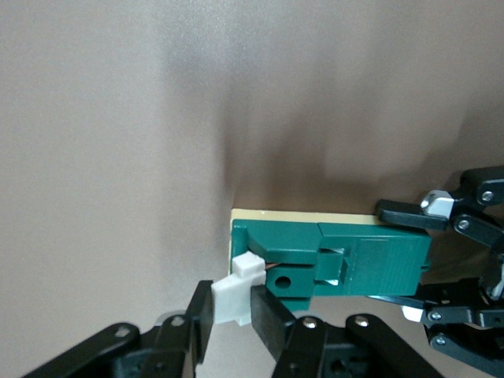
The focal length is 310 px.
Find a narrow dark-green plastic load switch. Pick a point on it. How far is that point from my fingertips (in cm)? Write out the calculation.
Where the fingertips would meet: at (233, 301), depth: about 16.4 cm
Narrow dark-green plastic load switch: at (317, 253), depth: about 16.3 cm
Forward = object depth - fingertip depth = 16.3 - 16.4 = -0.1 cm
Right of the fingertips: about 4.5 cm
Down from the fingertips: about -2.6 cm
Total distance = sqrt(forward^2 + right^2 + down^2) = sqrt((-0.1)^2 + 4.5^2 + (-2.6)^2) = 5.2 cm
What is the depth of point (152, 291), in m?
0.22
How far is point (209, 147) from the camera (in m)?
0.19
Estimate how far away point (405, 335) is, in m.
0.25
